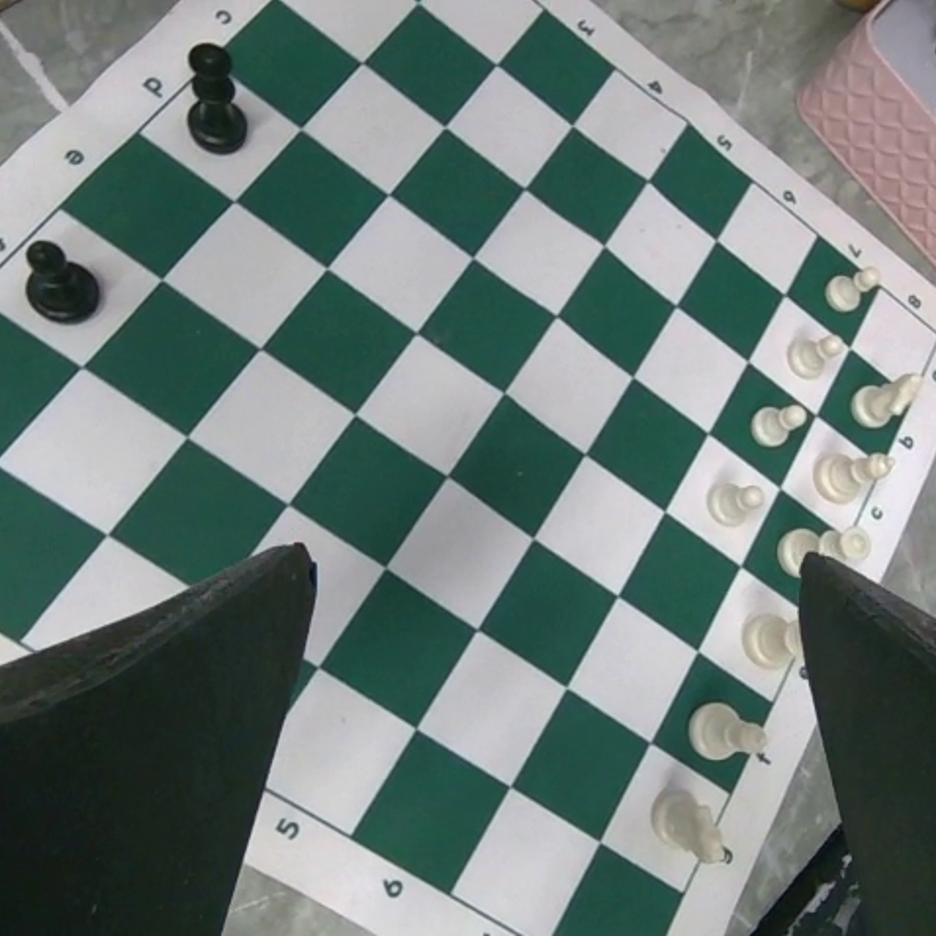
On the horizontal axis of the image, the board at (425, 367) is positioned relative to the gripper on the left.
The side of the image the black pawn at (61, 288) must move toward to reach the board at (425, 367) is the right.
